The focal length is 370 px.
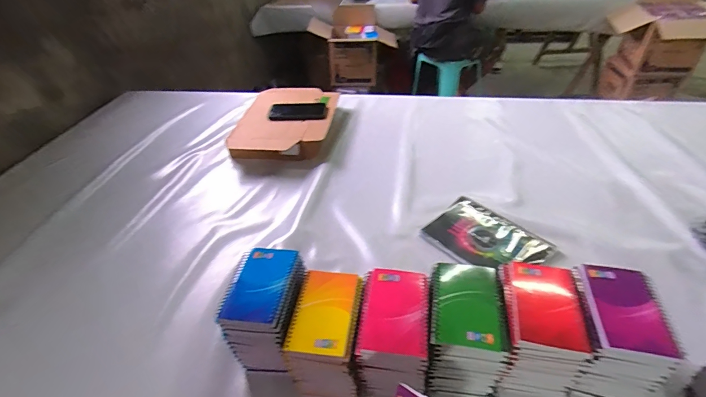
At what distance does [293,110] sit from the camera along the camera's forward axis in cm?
108.0

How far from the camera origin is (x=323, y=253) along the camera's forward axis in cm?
75.9

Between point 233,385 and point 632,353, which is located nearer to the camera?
point 632,353

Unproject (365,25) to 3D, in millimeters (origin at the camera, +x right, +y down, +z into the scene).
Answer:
(66, -1012, 2160)

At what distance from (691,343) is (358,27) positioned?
2008 mm

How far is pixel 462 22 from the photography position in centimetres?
190.2

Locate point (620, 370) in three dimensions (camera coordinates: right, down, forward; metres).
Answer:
(0.328, 0.211, 0.473)

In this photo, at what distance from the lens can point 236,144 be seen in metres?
0.968

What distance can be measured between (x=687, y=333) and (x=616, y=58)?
6.374 feet

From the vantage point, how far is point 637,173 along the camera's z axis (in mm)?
901

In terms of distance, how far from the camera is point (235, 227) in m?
0.843

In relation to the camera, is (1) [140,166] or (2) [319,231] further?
(1) [140,166]

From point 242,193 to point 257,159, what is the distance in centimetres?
10.5

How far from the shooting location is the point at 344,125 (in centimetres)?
110.4

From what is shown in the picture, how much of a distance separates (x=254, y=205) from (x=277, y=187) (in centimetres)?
7.9

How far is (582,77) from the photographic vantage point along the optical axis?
2309 millimetres

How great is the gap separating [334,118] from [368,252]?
1.612ft

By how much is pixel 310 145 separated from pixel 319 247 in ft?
1.058

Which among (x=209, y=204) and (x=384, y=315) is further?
(x=209, y=204)

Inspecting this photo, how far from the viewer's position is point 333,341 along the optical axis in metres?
0.488

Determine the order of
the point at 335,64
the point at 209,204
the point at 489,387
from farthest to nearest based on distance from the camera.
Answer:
the point at 335,64
the point at 209,204
the point at 489,387

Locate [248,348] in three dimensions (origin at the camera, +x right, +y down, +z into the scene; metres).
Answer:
(-0.155, 0.220, 0.547)

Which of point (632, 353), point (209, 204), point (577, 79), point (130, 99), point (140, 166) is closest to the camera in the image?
point (632, 353)
